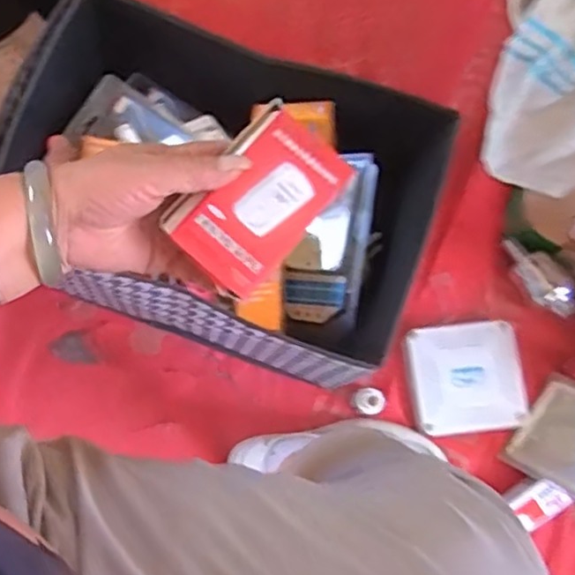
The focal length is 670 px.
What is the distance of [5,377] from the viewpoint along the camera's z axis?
74.6cm

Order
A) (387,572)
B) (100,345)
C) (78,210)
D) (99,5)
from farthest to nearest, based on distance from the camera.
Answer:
(100,345)
(99,5)
(78,210)
(387,572)

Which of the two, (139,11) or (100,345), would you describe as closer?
(139,11)

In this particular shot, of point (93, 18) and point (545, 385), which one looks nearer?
point (93, 18)

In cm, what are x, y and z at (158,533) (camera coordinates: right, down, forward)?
(-6.7, 12.8, 33.5)

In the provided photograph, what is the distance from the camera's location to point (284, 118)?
0.410 meters

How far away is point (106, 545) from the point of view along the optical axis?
33.0 cm

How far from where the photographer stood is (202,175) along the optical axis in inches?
15.01

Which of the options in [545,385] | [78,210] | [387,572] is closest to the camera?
[387,572]

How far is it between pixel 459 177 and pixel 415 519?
626 mm

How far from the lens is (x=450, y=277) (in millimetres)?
862

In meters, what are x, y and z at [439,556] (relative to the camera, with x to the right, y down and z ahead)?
(0.073, 0.132, 0.337)

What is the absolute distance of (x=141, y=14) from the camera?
0.707 m

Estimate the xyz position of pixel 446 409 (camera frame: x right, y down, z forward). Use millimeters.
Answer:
(182, 145, 820)

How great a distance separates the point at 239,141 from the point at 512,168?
0.366m

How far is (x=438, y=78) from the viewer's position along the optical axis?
972 millimetres

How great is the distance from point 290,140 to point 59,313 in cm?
48.8

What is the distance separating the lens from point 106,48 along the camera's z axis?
0.749 m

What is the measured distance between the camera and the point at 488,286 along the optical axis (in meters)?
0.879

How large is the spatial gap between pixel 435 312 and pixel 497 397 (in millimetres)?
122

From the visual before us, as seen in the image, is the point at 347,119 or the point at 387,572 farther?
the point at 347,119

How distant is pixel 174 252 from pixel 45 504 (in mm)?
169

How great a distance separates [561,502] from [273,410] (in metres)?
0.336
